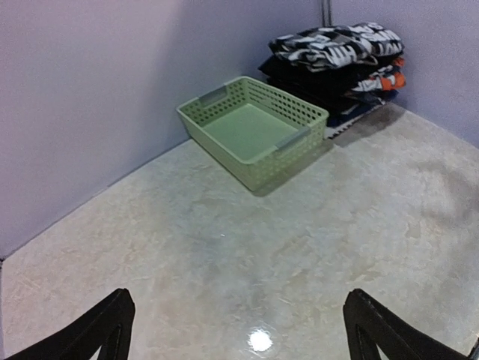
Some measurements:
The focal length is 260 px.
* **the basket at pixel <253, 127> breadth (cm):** 22
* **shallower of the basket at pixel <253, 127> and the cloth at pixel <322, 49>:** cloth
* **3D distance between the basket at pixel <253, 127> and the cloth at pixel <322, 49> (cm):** 26
